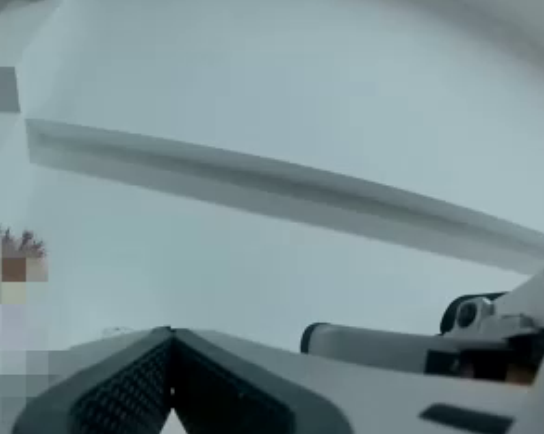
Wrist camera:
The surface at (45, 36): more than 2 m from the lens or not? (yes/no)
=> No.
